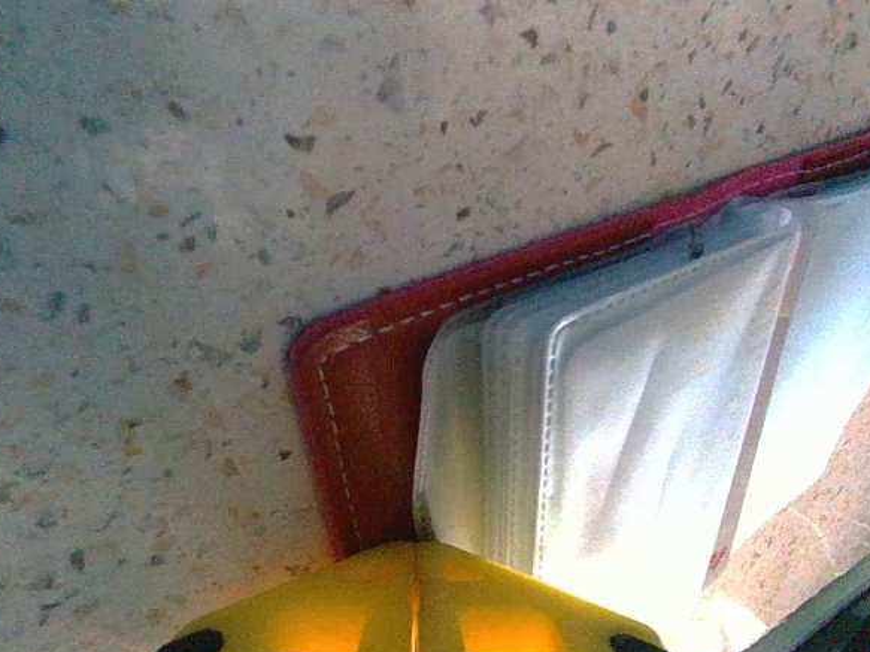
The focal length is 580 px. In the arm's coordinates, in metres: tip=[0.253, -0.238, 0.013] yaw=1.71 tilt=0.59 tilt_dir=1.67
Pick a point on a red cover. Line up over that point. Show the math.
Red cover: at (355, 361)
Where the gripper would land: (400, 552)
Offset right in the picture ≈ -0.007 m
Offset up in the picture ≈ 0.040 m
Picture right, in the arm's axes = (cos(yaw), sin(yaw)) = (cos(1.71), sin(1.71)) = (-0.139, 0.990)
Picture up, in the arm's axes = (-sin(yaw), cos(yaw)) = (-0.990, -0.139)
Move = offset right × picture right + offset up × picture up = -0.007 × (-0.139, 0.990) + 0.040 × (-0.990, -0.139) = (-0.039, -0.012) m
New position = tip + move = (0.253, -0.238) + (-0.039, -0.012) = (0.214, -0.250) m
Length of the move = √((-0.039)² + (-0.012)²) = 0.041 m
Lined up before moving (within 0.02 m)? 0.041 ≥ 0.02, so no
